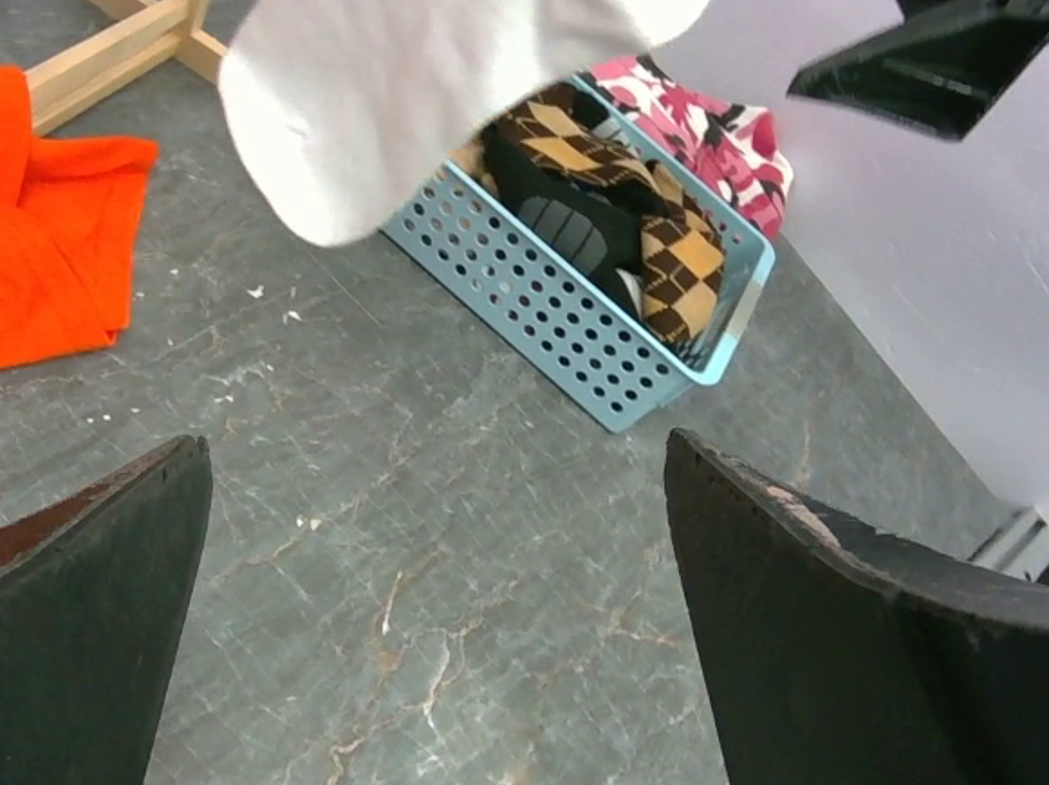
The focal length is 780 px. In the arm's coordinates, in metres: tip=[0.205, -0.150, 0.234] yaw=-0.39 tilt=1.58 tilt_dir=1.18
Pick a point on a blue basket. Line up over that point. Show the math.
Blue basket: at (473, 244)
Where the gripper would land: (186, 737)
Offset right in the image ≈ 0.110 m
Offset up in the image ≈ 0.285 m
Image right, in the arm's axes = (cos(yaw), sin(yaw)) = (cos(-0.39), sin(-0.39)) = (0.925, -0.380)
Image up, in the arm's axes = (-sin(yaw), cos(yaw)) = (0.380, 0.925)
Move = offset right × image right + offset up × image up = 0.110 × (0.925, -0.380) + 0.285 × (0.380, 0.925) = (0.210, 0.222) m
Target = tip + move = (0.205, -0.150) + (0.210, 0.222) = (0.415, 0.072) m
Length of the move = √(0.210² + 0.222²) = 0.306 m
Already lined up (within 0.02 m)? 0.306 ≥ 0.02, so no
